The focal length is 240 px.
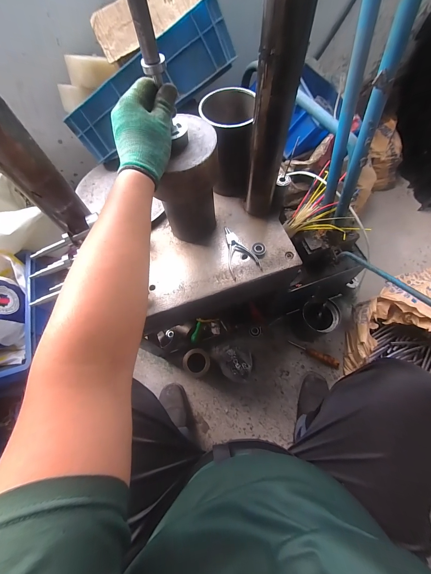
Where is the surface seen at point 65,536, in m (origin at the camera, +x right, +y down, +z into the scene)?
(-0.097, 0.161, 0.153)

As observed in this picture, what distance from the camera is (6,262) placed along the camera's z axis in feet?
2.433

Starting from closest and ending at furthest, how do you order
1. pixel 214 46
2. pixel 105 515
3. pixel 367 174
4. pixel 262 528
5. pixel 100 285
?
pixel 105 515
pixel 100 285
pixel 262 528
pixel 214 46
pixel 367 174

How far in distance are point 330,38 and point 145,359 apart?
134.7 centimetres

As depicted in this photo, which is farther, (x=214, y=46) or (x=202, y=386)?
(x=202, y=386)

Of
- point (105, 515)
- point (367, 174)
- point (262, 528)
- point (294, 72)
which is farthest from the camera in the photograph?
point (367, 174)

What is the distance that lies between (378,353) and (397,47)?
33.29 inches

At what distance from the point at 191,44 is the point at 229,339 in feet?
2.730

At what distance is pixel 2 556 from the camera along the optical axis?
139 mm

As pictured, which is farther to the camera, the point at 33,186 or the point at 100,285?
the point at 33,186

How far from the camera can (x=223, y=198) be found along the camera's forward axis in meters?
0.630

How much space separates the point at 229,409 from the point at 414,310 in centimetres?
66.6

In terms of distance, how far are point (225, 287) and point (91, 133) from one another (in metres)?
0.515

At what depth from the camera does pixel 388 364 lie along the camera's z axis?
40.9 cm

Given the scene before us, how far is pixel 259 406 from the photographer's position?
82.6cm

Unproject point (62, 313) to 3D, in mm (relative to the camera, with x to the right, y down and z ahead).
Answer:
(-144, 25, 224)

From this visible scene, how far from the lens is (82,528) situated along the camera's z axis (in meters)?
0.160

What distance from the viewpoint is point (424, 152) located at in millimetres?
1055

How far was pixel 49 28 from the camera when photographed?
61.5 centimetres

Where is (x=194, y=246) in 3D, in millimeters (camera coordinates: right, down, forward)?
(-50, -98, 576)

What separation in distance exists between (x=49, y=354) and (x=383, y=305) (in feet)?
2.957

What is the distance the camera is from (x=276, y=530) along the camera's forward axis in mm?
274
